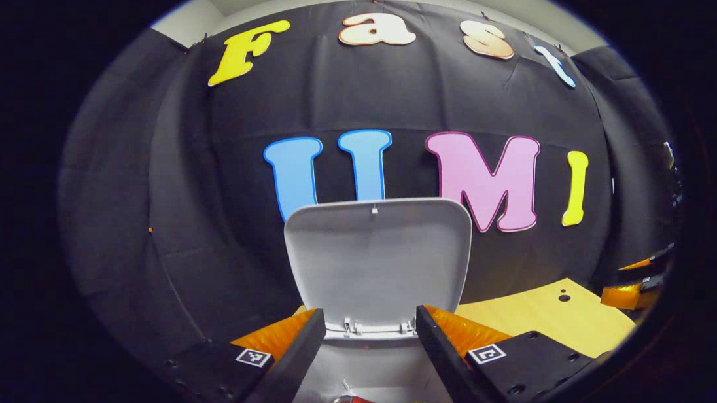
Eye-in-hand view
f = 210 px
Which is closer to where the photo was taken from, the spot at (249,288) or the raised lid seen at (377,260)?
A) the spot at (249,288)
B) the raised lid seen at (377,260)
B
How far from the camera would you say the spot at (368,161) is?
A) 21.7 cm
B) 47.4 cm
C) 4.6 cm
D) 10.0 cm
B
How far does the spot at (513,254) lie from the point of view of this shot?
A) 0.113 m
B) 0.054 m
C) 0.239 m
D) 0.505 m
D
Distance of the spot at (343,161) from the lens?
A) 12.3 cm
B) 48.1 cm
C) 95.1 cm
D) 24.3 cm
B
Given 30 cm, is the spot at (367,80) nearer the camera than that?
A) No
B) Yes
A
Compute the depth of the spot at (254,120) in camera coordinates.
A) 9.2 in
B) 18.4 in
B
